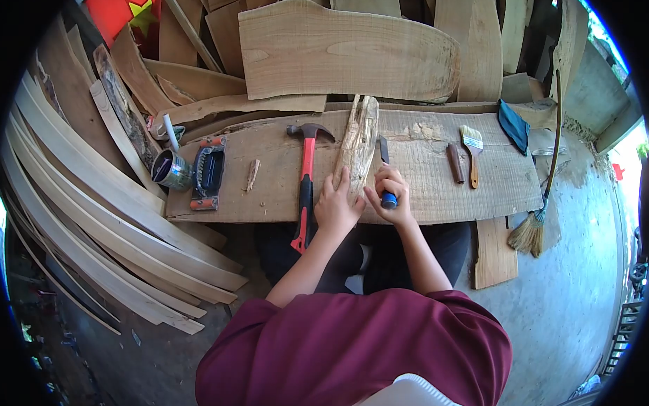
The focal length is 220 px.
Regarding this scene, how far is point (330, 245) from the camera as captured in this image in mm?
427

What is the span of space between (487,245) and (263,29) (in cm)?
108.6

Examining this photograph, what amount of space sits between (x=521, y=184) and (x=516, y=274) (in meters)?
0.473

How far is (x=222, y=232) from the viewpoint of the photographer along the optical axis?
831mm

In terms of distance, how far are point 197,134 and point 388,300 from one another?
76.4 centimetres

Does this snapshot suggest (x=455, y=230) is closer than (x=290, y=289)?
No

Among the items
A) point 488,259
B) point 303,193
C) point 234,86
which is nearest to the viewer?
point 303,193

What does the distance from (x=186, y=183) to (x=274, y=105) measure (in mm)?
352

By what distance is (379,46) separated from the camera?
46.6cm

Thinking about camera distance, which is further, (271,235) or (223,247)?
(223,247)

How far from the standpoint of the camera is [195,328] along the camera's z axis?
0.698 meters

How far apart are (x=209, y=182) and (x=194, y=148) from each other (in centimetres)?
15.7

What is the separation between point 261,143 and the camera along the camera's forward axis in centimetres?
57.0

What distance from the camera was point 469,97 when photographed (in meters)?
0.638

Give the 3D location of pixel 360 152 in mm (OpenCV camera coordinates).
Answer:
(85, -121, 499)

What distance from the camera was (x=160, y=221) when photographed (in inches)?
21.74

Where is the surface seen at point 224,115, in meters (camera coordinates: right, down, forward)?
(-0.347, -0.306, 0.647)

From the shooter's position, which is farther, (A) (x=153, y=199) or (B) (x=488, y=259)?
(B) (x=488, y=259)

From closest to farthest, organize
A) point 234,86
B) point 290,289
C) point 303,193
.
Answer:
point 290,289 < point 303,193 < point 234,86

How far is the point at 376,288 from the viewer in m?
0.598

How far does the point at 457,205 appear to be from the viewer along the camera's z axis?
1.567ft

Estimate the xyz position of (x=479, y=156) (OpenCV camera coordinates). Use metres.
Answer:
(0.452, -0.138, 0.497)

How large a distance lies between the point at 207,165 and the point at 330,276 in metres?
0.510
